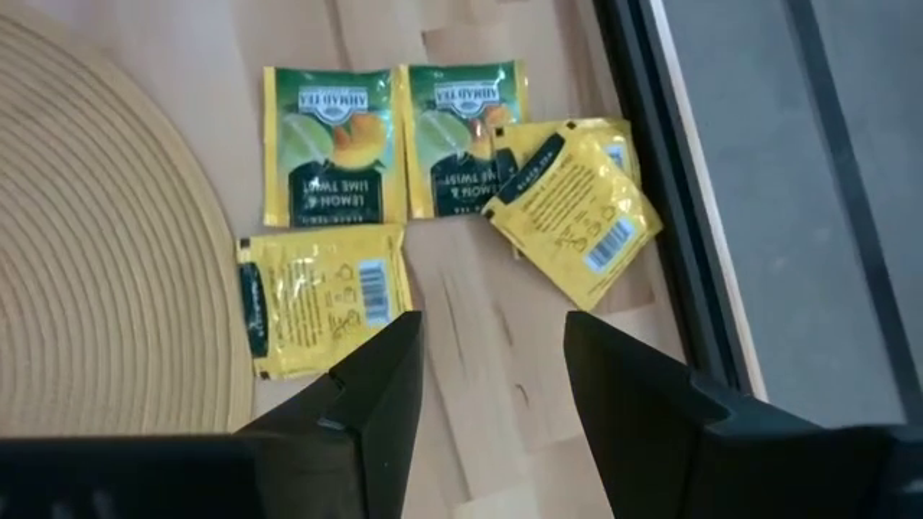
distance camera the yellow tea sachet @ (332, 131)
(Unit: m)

About 0.218 m

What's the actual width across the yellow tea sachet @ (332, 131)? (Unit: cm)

About 6.4 cm

